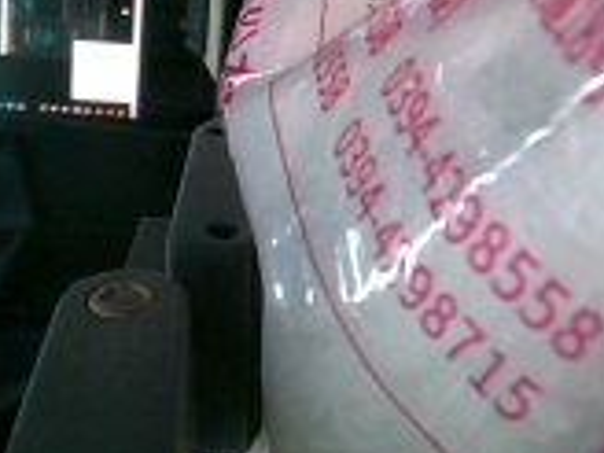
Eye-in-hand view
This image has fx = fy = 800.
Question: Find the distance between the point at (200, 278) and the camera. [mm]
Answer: 93 mm.

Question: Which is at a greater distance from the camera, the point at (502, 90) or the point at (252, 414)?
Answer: The point at (252, 414).

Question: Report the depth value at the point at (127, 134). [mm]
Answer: 2014 mm.

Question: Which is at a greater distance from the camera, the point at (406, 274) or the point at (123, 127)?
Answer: The point at (123, 127).

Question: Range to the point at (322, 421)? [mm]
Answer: 79 mm.

